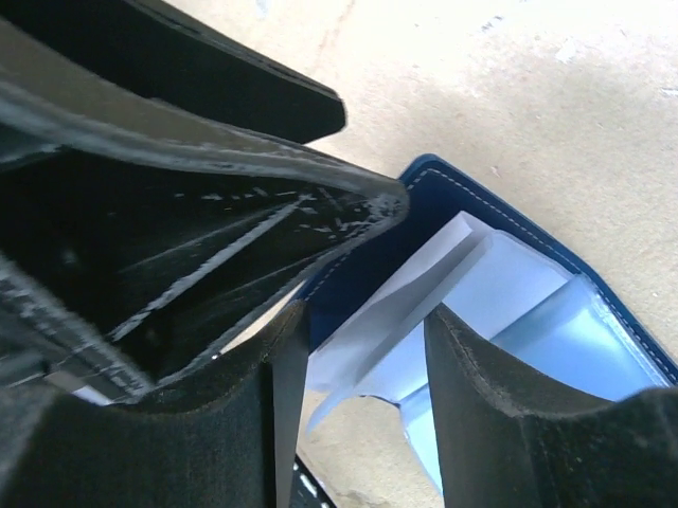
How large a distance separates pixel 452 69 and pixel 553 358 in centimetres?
11.5

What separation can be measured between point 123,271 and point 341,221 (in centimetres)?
5.0

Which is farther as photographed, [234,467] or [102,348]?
[102,348]

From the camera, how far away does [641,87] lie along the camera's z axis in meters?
0.140

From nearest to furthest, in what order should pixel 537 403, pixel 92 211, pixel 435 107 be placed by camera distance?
pixel 537 403
pixel 92 211
pixel 435 107

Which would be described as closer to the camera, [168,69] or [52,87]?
[52,87]

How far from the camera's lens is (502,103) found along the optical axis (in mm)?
167

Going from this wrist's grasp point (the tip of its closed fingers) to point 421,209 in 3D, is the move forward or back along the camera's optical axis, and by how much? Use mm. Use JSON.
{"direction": "back", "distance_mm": 21}

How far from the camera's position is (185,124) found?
0.280 feet

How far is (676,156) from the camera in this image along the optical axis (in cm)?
13.7

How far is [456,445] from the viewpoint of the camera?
0.093m

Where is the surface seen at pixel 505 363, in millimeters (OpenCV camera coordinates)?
(34, 22, 90)

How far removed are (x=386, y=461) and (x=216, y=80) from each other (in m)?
0.181

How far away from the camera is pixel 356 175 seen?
10.9cm

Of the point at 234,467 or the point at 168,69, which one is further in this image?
the point at 168,69

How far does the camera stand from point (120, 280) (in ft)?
0.323

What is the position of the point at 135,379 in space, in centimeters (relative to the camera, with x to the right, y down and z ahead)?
(-4.6, 2.8, 10.6)

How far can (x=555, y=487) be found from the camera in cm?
5.1

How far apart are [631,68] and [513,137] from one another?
0.138 feet

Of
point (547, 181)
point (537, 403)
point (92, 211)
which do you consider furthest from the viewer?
point (547, 181)

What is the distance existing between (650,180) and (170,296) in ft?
0.481

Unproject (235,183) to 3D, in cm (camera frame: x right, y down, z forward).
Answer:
(-2.1, -1.4, 9.6)

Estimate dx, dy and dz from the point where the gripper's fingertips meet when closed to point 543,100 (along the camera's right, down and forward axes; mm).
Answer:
(64, -72, 9)

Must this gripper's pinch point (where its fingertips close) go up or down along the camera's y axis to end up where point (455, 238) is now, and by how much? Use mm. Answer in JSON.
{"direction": "up", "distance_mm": 22}

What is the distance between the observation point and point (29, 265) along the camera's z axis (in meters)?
0.077

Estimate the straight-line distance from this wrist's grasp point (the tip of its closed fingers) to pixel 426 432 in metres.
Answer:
0.072

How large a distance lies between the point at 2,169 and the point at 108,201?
0.019m
